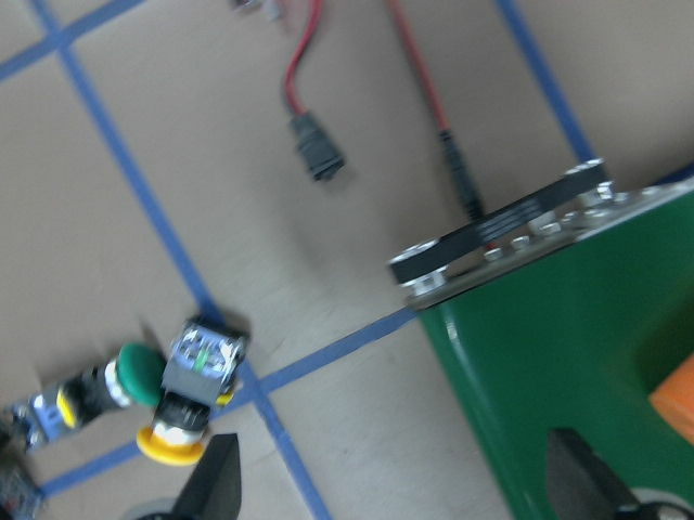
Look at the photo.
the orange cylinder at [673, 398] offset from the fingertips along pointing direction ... 78mm
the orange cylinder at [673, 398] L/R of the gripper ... Right
